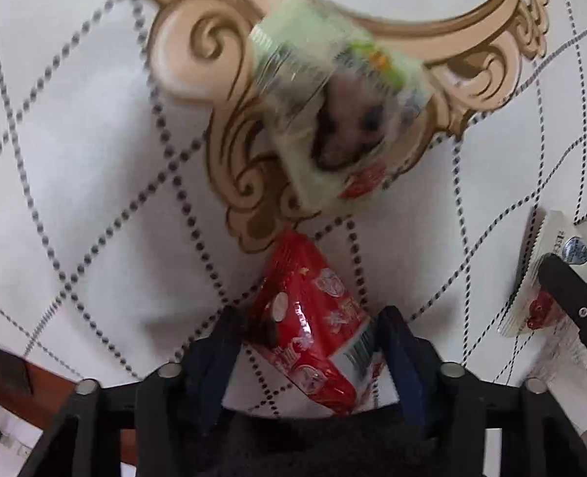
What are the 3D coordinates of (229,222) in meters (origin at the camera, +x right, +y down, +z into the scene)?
(-0.021, -0.005, 0.098)

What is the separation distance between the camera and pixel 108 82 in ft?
0.222

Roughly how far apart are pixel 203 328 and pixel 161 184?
0.059 m

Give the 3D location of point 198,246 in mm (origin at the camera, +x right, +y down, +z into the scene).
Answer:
(-33, 3, 99)

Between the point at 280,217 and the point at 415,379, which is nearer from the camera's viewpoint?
the point at 415,379

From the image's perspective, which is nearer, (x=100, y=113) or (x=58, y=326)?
(x=100, y=113)

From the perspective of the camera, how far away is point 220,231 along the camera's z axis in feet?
0.322

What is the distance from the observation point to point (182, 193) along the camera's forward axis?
9.0 centimetres

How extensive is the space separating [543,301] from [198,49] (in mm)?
210

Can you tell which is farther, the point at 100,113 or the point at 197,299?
the point at 197,299

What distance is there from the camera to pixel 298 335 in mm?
97

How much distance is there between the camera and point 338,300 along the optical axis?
0.328 feet

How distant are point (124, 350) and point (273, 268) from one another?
7.9 centimetres

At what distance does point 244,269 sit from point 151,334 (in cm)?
5.1

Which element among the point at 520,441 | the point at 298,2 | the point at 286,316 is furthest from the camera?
the point at 286,316

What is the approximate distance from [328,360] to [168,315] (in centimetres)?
6.3

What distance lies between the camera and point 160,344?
11.3 cm

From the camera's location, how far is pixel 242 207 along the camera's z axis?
0.096 metres

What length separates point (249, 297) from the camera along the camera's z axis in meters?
0.111

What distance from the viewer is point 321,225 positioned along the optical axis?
0.341ft

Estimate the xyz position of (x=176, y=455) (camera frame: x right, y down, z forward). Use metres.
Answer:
(-0.026, 0.047, 0.049)

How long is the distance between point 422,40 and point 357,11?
0.082 ft

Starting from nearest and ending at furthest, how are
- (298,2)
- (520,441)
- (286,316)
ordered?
(520,441)
(298,2)
(286,316)
